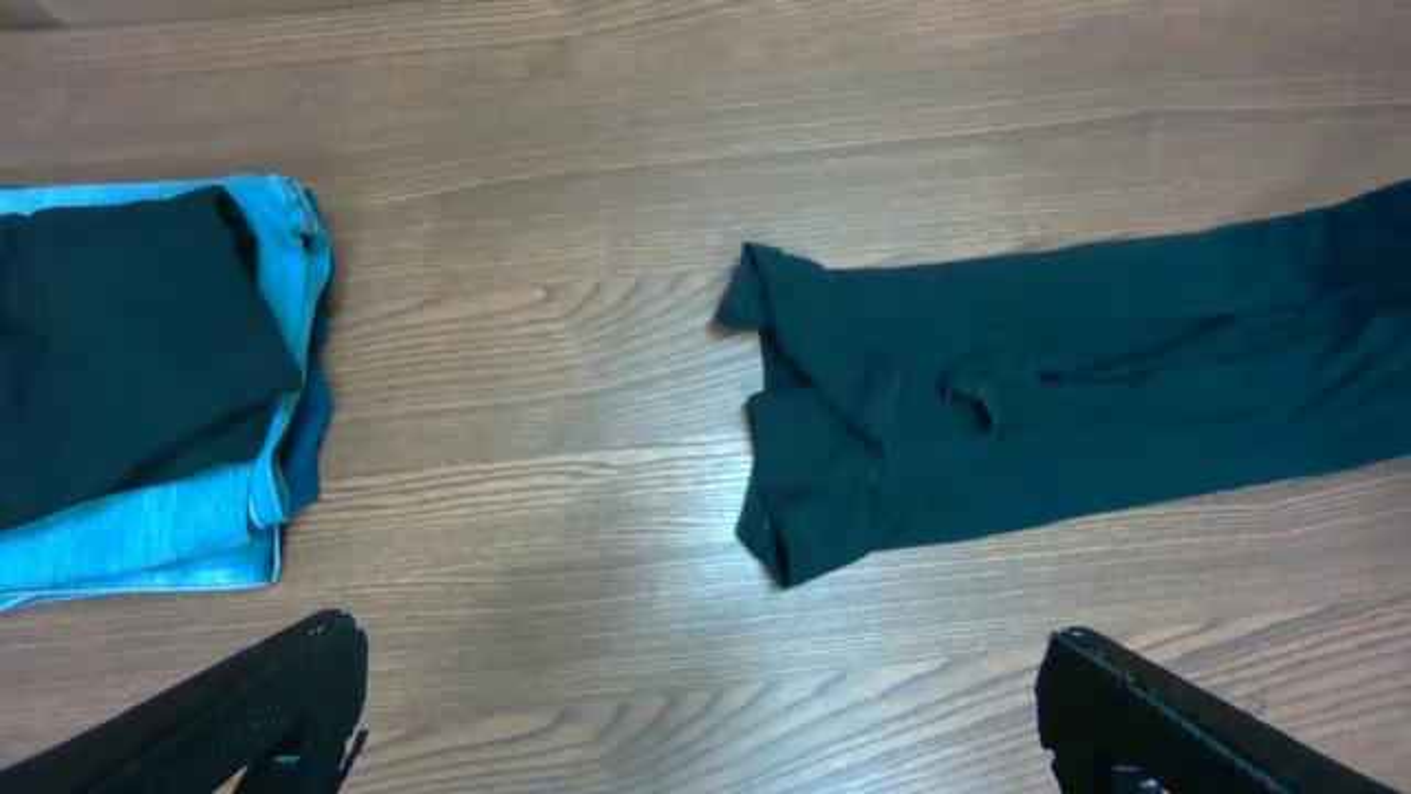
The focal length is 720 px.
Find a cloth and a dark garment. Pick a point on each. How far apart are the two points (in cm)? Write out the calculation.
Cloth: pixel (173, 537), depth: about 40.5 cm
Dark garment: pixel (148, 367), depth: about 38.0 cm
Offset across the image: about 9.6 cm
Depth offset = 40.5 - 38.0 = 2.5 cm
Total distance = sqrt(offset across the image^2 + depth offset^2) = sqrt(9.6^2 + 2.5^2) = 9.9 cm
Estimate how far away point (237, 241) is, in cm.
39.1
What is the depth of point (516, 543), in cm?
47.4
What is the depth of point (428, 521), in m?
0.476
